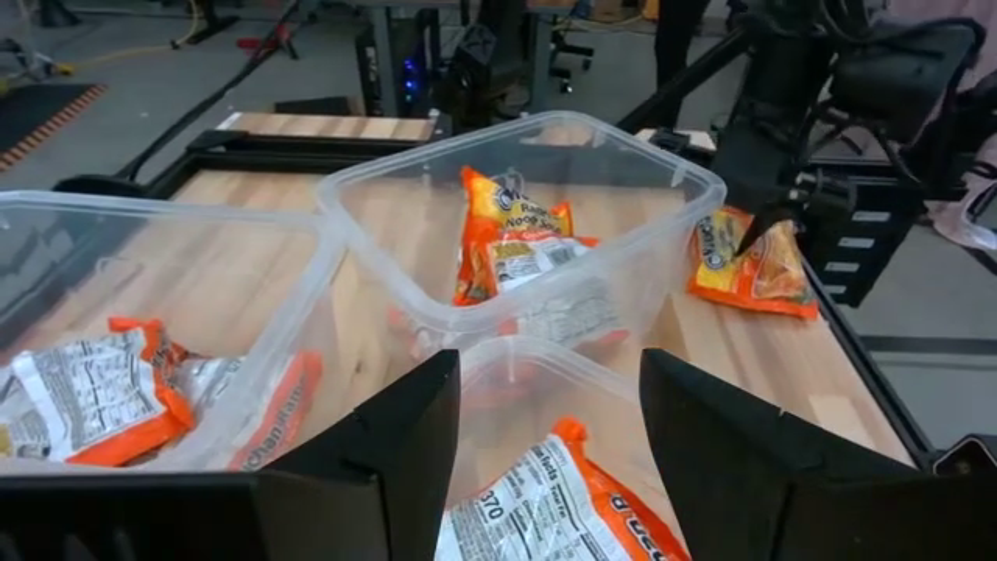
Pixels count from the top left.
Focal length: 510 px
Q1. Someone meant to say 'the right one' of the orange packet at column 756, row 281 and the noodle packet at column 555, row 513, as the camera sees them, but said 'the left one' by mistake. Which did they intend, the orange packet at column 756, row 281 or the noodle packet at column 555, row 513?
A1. the orange packet

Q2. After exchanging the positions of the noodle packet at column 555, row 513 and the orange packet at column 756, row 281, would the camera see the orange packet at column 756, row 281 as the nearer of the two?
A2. yes

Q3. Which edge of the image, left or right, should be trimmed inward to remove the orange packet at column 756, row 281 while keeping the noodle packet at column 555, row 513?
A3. right

